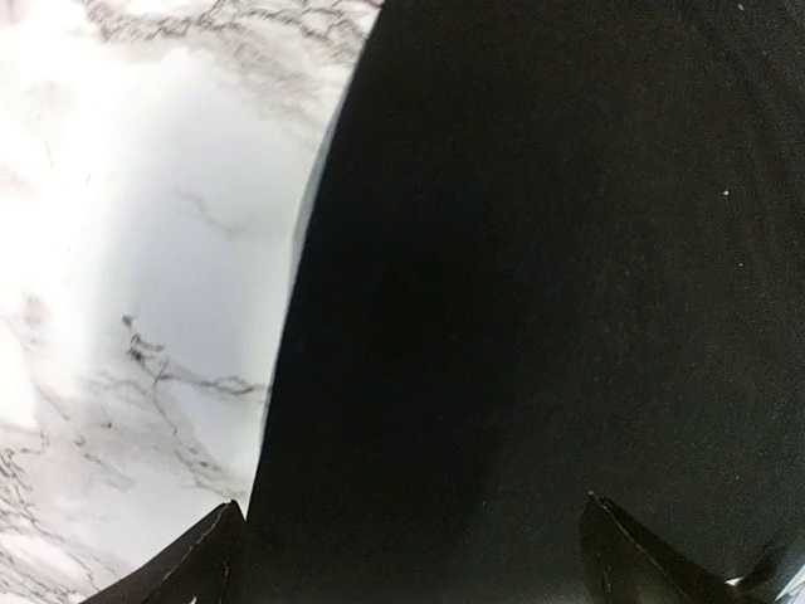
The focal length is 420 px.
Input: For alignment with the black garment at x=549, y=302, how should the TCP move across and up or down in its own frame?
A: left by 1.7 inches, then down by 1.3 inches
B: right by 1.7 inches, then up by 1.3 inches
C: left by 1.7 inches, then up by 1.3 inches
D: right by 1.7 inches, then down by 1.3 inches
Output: B
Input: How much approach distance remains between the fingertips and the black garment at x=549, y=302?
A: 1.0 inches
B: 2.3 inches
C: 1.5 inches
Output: B
